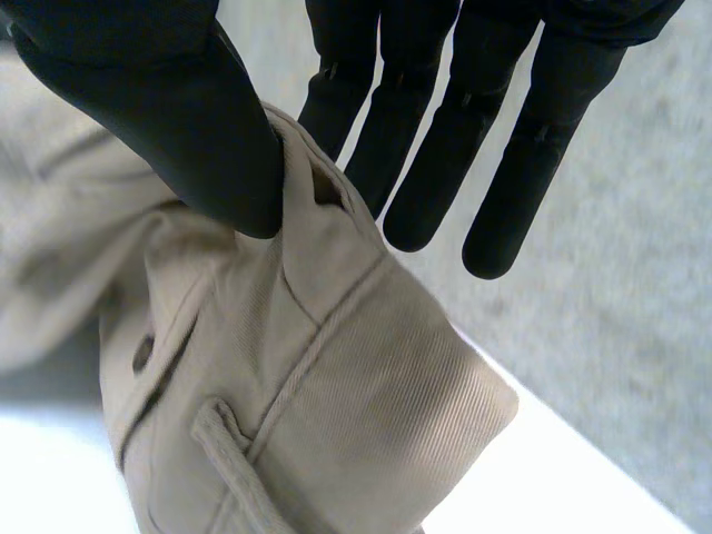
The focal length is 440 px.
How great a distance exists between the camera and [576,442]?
0.602 m

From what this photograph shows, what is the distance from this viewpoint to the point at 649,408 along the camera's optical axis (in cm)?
58.3

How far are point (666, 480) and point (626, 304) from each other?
9.94 inches

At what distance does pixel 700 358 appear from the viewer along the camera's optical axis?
54.0 cm

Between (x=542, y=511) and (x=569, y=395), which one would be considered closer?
(x=542, y=511)

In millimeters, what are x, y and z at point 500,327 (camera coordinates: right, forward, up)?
(224, 663, -97)

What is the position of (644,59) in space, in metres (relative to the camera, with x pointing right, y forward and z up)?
(0.341, 0.505, 0.238)

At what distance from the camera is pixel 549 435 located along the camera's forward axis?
574mm

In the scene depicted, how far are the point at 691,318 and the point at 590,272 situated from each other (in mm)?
125

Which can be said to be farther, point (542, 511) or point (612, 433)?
point (612, 433)

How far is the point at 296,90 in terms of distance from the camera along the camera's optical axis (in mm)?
824

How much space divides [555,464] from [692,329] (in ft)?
0.783

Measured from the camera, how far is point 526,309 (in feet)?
2.085

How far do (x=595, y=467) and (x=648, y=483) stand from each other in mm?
104

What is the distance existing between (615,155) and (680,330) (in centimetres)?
23.6

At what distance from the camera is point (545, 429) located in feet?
1.907

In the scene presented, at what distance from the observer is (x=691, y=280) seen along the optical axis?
531mm

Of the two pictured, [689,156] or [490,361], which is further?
[490,361]

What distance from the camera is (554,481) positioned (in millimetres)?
500

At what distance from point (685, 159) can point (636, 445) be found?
386mm

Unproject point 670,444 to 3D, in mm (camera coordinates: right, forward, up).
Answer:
(425, 579, -242)
